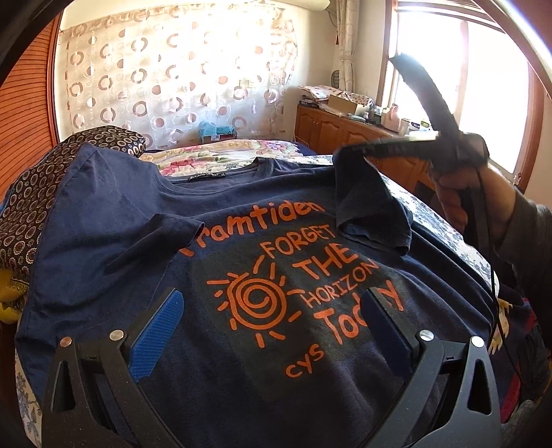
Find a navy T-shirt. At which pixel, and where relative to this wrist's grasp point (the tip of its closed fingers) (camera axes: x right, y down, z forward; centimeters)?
(220, 362), offset (-3.4, 5.4, -0.6)

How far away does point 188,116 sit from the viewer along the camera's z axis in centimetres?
161.1

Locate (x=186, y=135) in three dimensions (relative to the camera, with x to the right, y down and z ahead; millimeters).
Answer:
(-782, -898, 1710)

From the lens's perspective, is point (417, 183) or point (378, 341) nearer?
point (378, 341)

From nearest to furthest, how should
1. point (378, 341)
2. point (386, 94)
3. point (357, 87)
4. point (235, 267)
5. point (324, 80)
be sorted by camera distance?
point (378, 341) → point (235, 267) → point (386, 94) → point (357, 87) → point (324, 80)

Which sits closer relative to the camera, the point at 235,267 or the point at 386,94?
the point at 235,267

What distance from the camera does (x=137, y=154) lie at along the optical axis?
0.275 metres

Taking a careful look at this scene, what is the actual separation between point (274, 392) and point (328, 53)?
2.603 m

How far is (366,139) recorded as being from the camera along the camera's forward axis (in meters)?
1.366

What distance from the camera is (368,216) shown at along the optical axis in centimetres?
23.8

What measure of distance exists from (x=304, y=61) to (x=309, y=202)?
7.172ft

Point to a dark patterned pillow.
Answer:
(30, 192)

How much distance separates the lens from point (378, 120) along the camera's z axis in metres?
1.464

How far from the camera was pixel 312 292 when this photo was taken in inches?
6.94

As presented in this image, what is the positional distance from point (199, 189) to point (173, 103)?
175.8cm

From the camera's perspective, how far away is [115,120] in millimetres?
1301

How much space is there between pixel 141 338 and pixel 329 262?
0.183 m

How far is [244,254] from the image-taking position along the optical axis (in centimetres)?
21.1

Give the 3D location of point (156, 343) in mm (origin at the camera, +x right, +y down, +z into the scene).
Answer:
(-50, 48, 74)

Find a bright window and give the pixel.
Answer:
(482, 85)

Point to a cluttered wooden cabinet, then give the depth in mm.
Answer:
(345, 128), 1508 mm
